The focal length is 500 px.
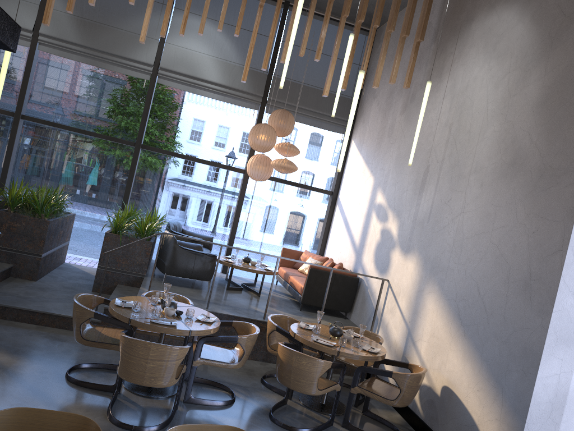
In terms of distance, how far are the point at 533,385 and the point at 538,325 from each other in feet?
1.56

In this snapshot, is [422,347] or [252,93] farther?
[252,93]

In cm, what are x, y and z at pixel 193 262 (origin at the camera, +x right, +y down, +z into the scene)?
(-138, 69, 731)

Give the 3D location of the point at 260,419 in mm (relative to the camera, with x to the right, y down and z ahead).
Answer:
(-256, 1961, 4783)

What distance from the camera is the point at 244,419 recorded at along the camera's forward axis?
15.4 ft

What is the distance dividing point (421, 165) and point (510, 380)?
3232mm

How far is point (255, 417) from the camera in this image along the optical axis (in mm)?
4810

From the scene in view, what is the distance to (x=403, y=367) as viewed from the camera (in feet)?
17.6

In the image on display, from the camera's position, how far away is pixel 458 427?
475 cm

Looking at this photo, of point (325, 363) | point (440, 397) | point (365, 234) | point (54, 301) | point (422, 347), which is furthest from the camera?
point (365, 234)

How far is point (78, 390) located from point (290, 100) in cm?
665

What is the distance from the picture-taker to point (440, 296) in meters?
5.56

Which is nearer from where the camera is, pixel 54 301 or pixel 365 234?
pixel 54 301

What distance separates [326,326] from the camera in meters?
6.00

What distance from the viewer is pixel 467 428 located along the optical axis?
4.62m

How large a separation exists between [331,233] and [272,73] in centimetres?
329

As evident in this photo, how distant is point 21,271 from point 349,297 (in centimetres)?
486

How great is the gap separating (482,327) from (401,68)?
193 inches

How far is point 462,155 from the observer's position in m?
5.78

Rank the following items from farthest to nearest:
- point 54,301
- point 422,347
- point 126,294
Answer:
point 126,294
point 54,301
point 422,347

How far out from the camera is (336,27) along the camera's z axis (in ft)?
32.0

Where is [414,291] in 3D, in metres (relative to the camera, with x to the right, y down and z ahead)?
(1.57, 0.94, 6.14)

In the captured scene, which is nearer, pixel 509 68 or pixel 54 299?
pixel 509 68
